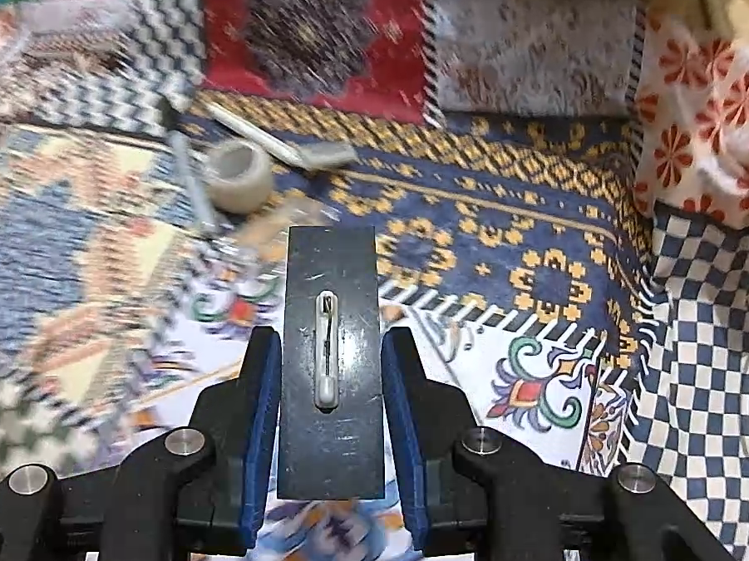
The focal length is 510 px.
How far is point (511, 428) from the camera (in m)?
0.20
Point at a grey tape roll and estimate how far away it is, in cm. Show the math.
Position in the image: (238, 169)
Endpoints: (235, 139), (241, 214)
Apparent size = √((241 - 235)² + (214 - 139)²) = 75 px
True size ≈ 4.3 cm
Distance from the camera = focal length × true size / apparent size = 510 × 4.3 / 75 = 29.2 cm
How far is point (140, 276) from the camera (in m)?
0.27
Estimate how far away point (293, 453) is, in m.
0.11
